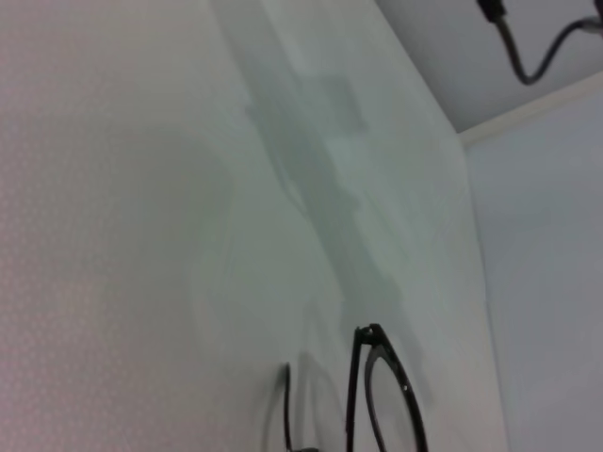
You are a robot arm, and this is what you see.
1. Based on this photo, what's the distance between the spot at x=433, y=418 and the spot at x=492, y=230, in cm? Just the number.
25
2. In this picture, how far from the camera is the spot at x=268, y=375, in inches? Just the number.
9
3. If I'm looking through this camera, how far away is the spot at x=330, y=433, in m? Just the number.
0.25
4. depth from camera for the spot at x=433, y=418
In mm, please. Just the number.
343
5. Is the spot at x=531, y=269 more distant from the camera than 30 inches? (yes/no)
No
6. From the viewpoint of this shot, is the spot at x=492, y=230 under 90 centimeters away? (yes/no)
Yes
